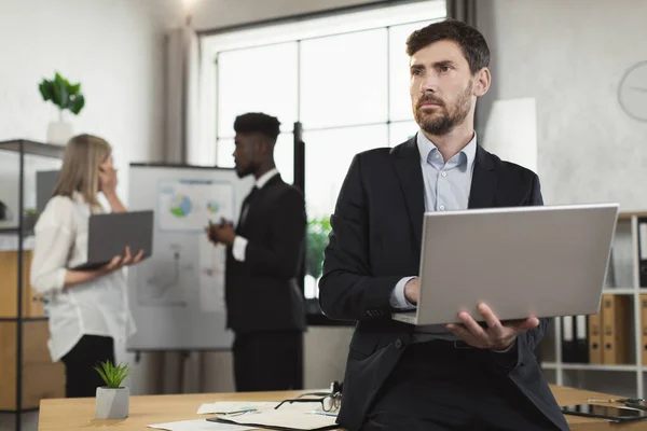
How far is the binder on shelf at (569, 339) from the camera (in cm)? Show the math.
Edge pixels: (568, 316), (569, 362)
Physical size ≈ 23.9 cm
Size in the image = √((569 − 568)² + (362 − 316)²) = 46 px
Focal length ≈ 840 px
Depth = focal length × physical size / size in the image = 840 × 23.9 / 46 = 436.4 cm
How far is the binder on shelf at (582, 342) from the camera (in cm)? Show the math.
Edge pixels: (582, 315), (581, 363)
Physical size ≈ 24.4 cm
Size in the image = √((582 − 581)² + (363 − 315)²) = 48 px
Depth = focal length × physical size / size in the image = 840 × 24.4 / 48 = 427.0 cm
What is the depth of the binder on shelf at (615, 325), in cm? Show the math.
Edge pixels: (614, 294), (614, 364)
Physical size ≈ 35.5 cm
Size in the image = 364 − 294 = 70 px
Depth = focal length × physical size / size in the image = 840 × 35.5 / 70 = 426.0 cm
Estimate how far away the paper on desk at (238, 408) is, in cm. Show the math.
Edge pixels: (198, 408), (276, 406)
Physical size ≈ 19.7 cm
Size in the image = √((276 − 198)² + (408 − 406)²) = 78 px
Depth = focal length × physical size / size in the image = 840 × 19.7 / 78 = 212.2 cm
